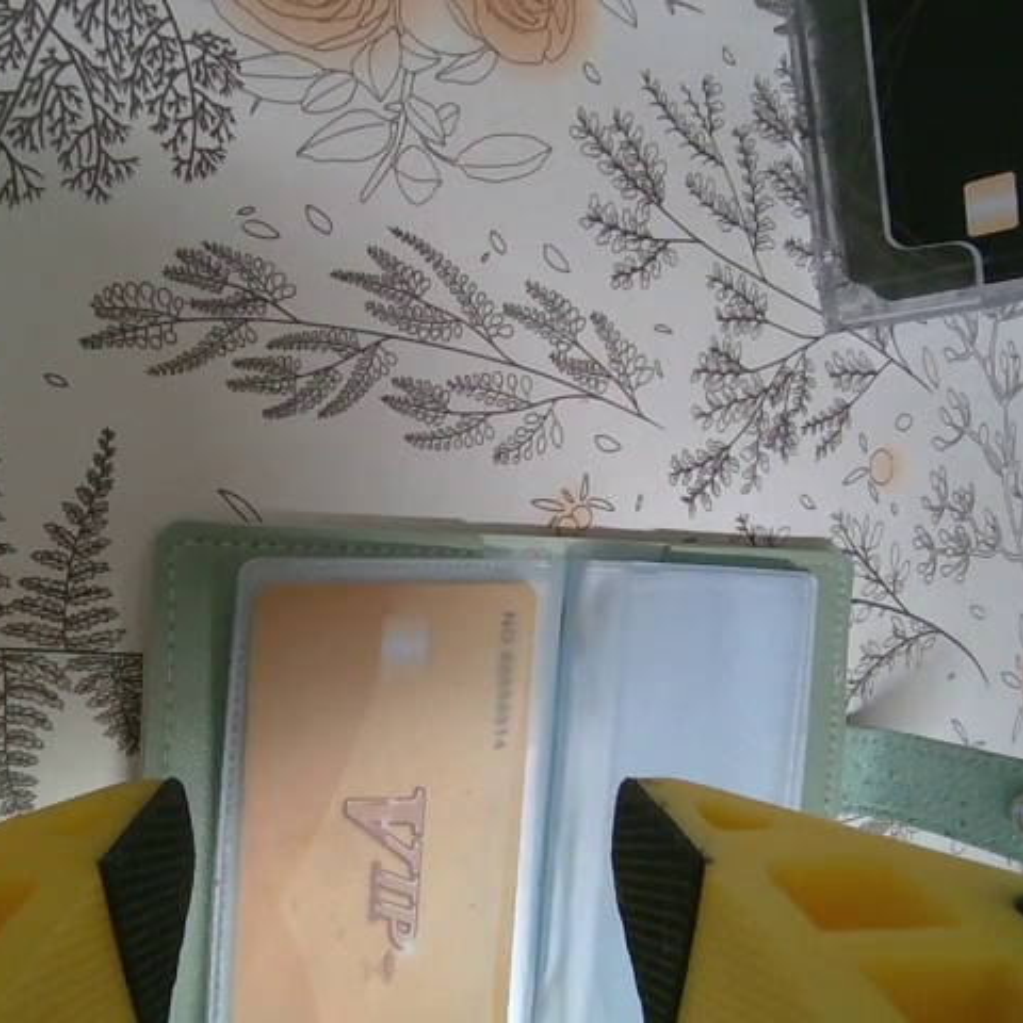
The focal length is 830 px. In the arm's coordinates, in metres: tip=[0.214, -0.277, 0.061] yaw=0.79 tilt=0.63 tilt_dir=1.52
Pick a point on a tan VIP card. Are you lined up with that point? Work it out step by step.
Tan VIP card: pixel (382, 789)
Where the gripper would land, going straight down: (275, 719)
Error right in the image ≈ 0.019 m
Error up in the image ≈ -0.015 m
Image right, in the arm's axes = (cos(yaw), sin(yaw)) = (cos(0.79), sin(0.79)) = (0.704, 0.710)
Image up, in the arm's axes = (-sin(yaw), cos(yaw)) = (-0.710, 0.704)
Move = error right × image right + error up × image up = 0.019 × (0.704, 0.710) + (-0.015) × (-0.710, 0.704) = (0.024, 0.003) m
Goal = tip + move = (0.214, -0.277) + (0.024, 0.003) = (0.238, -0.274) m
Length of the move = √(0.024² + 0.003²) = 0.024 m
Lined up (within 0.02 m)? 0.024 ≥ 0.02, so no
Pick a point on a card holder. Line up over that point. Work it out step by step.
Card holder: pixel (186, 640)
Where the gripper would land, going straight down: (275, 719)
Error right in the image ≈ -0.013 m
Error up in the image ≈ 0.014 m
Image right, in the arm's axes = (cos(yaw), sin(yaw)) = (cos(0.79), sin(0.79)) = (0.704, 0.710)
Image up, in the arm's axes = (-sin(yaw), cos(yaw)) = (-0.710, 0.704)
Move = error right × image right + error up × image up = -0.013 × (0.704, 0.710) + 0.014 × (-0.710, 0.704) = (-0.019, 0.001) m
Goal = tip + move = (0.214, -0.277) + (-0.019, 0.001) = (0.195, -0.276) m
Length of the move = √((-0.019)² + 0.001²) = 0.019 m
Lined up to begin with (within 0.02 m)? 0.019 < 0.02, so yes
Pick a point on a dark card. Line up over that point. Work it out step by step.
Dark card: pixel (947, 128)
Where the gripper would land, going straight down: (275, 719)
Error right in the image ≈ 0.142 m
Error up in the image ≈ 0.108 m
Image right, in the arm's axes = (cos(yaw), sin(yaw)) = (cos(0.79), sin(0.79)) = (0.704, 0.710)
Image up, in the arm's axes = (-sin(yaw), cos(yaw)) = (-0.710, 0.704)
Move = error right × image right + error up × image up = 0.142 × (0.704, 0.710) + 0.108 × (-0.710, 0.704) = (0.023, 0.177) m
Goal = tip + move = (0.214, -0.277) + (0.023, 0.177) = (0.237, -0.100) m
Length of the move = √(0.023² + 0.177²) = 0.178 m
Lined up to begin with (within 0.02 m)? 0.178 ≥ 0.02, so no
